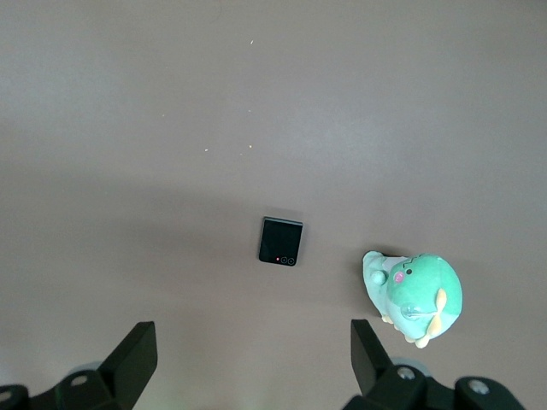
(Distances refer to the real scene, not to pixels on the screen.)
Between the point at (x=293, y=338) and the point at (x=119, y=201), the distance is 42.5 centimeters.
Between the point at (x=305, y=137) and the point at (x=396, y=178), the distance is 18.1 centimeters.
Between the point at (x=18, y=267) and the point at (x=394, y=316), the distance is 69.6 centimeters.
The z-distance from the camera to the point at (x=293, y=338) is 64.4 centimeters.
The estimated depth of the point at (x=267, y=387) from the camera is 65.9 centimeters.
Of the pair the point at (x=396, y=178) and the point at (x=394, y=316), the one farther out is the point at (x=396, y=178).
